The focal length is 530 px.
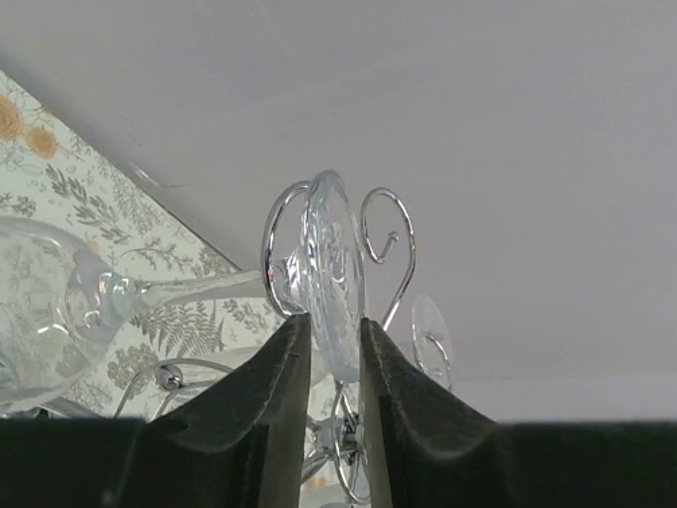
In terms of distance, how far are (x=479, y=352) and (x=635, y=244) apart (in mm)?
400

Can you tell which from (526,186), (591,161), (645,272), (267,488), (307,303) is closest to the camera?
(267,488)

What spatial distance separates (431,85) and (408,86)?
20mm

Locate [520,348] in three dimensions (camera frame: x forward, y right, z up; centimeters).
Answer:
(93.8, 32.5, -16.9)

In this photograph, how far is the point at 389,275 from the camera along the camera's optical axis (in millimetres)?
752

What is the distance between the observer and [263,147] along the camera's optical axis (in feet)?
1.78

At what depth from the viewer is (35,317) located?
0.37 m

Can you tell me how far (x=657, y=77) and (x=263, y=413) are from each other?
47.7cm

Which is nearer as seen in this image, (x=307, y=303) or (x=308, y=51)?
(x=307, y=303)

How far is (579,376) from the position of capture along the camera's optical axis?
1013 mm

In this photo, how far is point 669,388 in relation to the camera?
934 mm

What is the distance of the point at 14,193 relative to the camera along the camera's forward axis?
1.464ft

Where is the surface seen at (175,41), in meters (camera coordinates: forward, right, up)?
(0.437, -0.134, 0.175)

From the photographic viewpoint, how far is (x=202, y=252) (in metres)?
0.67

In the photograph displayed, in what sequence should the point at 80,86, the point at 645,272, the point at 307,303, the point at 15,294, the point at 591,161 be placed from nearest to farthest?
the point at 307,303 < the point at 15,294 < the point at 80,86 < the point at 591,161 < the point at 645,272

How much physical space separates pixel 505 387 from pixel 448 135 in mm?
723

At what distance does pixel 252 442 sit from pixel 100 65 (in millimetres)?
483

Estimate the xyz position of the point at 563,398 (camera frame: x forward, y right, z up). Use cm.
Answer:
(101.2, 43.6, -27.9)

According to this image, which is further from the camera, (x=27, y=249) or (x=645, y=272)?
(x=645, y=272)

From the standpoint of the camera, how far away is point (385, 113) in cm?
49.2

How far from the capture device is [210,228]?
670mm

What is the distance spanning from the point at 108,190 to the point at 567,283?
23.41 inches
